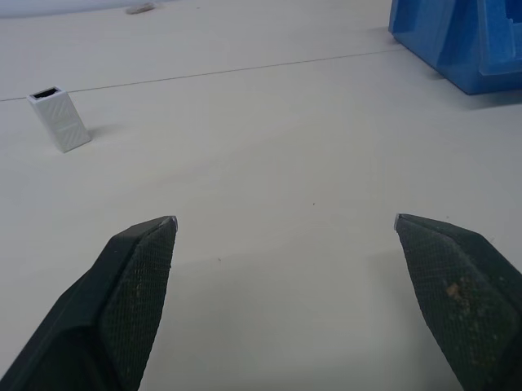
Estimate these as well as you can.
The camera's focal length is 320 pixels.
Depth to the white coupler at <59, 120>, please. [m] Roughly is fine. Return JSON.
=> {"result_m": 0.20}
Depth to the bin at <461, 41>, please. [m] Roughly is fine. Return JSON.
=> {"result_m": 0.21}
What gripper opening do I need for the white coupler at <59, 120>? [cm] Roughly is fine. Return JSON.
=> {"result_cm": 2}
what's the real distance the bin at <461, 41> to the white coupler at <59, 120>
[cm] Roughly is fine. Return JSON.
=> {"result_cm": 26}
